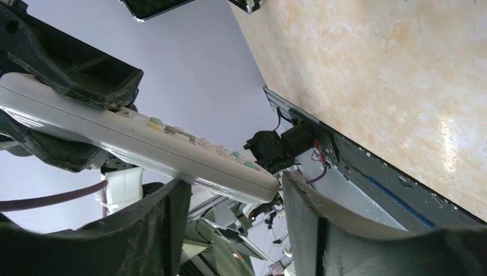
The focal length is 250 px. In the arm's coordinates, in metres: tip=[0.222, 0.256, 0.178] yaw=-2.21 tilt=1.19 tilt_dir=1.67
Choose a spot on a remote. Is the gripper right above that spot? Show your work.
Remote: at (153, 145)
Where the gripper would land: (476, 44)
Error right in the image: about -0.032 m
Error up in the image: about 0.038 m (measured parallel to the ground, though from here the point appears below the landing spot)
Image right, in the arm's axes = (cos(yaw), sin(yaw)) = (cos(-2.21), sin(-2.21)) = (-0.597, -0.803)
Image up, in the arm's axes = (-sin(yaw), cos(yaw)) = (0.803, -0.597)
Move = error right * image right + error up * image up = -0.032 * (-0.597, -0.803) + 0.038 * (0.803, -0.597) = (0.050, 0.003) m
Target = tip + move = (0.222, 0.256) + (0.050, 0.003) = (0.272, 0.259) m
Length of the move = sqrt(0.050^2 + 0.003^2) = 0.050 m
Lined up (within 0.02 m)? 0.050 >= 0.02, so no
